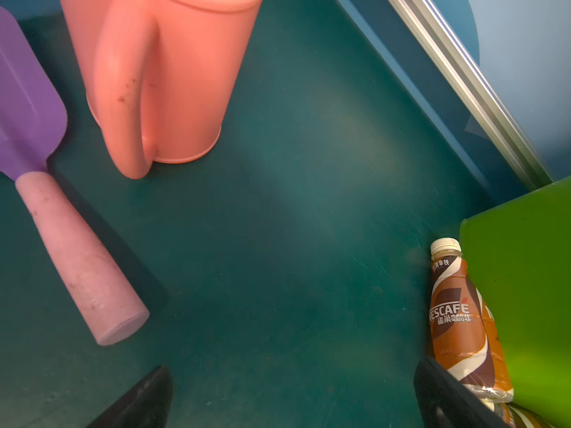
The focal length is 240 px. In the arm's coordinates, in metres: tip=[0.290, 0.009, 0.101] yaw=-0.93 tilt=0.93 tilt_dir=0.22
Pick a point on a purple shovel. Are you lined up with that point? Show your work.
Purple shovel: pixel (7, 107)
Where the gripper would land if lowered vertically: (225, 358)
Offset right in the picture ~ -0.143 m
Offset up in the picture ~ 0.134 m
Picture right, in the arm's axes = (cos(yaw), sin(yaw)) = (cos(-0.93), sin(-0.93)) = (0.598, -0.802)
Picture up, in the arm's axes = (-sin(yaw), cos(yaw)) = (0.802, 0.598)
Move = offset right * picture right + offset up * picture up = -0.143 * (0.598, -0.802) + 0.134 * (0.802, 0.598) = (0.022, 0.195) m
Goal = tip + move = (0.290, 0.009) + (0.022, 0.195) = (0.312, 0.204) m
Distance to move = sqrt(0.022**2 + 0.195**2) = 0.196 m
Lined up (within 0.02 m)? 0.196 >= 0.02, so no
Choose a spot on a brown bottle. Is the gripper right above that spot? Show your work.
Brown bottle: pixel (466, 345)
Where the gripper would land if lowered vertically: (225, 358)
Offset right in the picture ~ 0.211 m
Offset up in the picture ~ 0.004 m
Picture right, in the arm's axes = (cos(yaw), sin(yaw)) = (cos(-0.93), sin(-0.93)) = (0.598, -0.802)
Picture up, in the arm's axes = (-sin(yaw), cos(yaw)) = (0.802, 0.598)
Move = offset right * picture right + offset up * picture up = 0.211 * (0.598, -0.802) + 0.004 * (0.802, 0.598) = (0.129, -0.167) m
Goal = tip + move = (0.290, 0.009) + (0.129, -0.167) = (0.419, -0.158) m
Distance to move = sqrt(0.129**2 + (-0.167)**2) = 0.211 m
Lined up (within 0.02 m)? 0.211 >= 0.02, so no
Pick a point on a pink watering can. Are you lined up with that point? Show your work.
Pink watering can: pixel (160, 52)
Where the gripper would land if lowered vertically: (225, 358)
Offset right in the picture ~ -0.066 m
Offset up in the picture ~ 0.126 m
Picture right, in the arm's axes = (cos(yaw), sin(yaw)) = (cos(-0.93), sin(-0.93)) = (0.598, -0.802)
Picture up, in the arm's axes = (-sin(yaw), cos(yaw)) = (0.802, 0.598)
Move = offset right * picture right + offset up * picture up = -0.066 * (0.598, -0.802) + 0.126 * (0.802, 0.598) = (0.062, 0.128) m
Goal = tip + move = (0.290, 0.009) + (0.062, 0.128) = (0.352, 0.137) m
Distance to move = sqrt(0.062**2 + 0.128**2) = 0.142 m
Lined up (within 0.02 m)? 0.142 >= 0.02, so no
